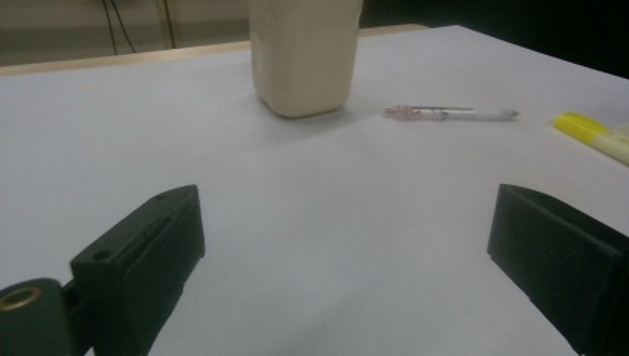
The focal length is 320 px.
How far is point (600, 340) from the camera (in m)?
0.06
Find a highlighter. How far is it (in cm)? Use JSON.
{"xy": [594, 135], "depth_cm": 30.3}
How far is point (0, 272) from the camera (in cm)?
16.5
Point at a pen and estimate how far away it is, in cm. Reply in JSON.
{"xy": [450, 113], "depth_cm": 32.8}
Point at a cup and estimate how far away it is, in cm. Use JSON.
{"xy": [304, 57], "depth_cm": 26.6}
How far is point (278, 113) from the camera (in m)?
0.30
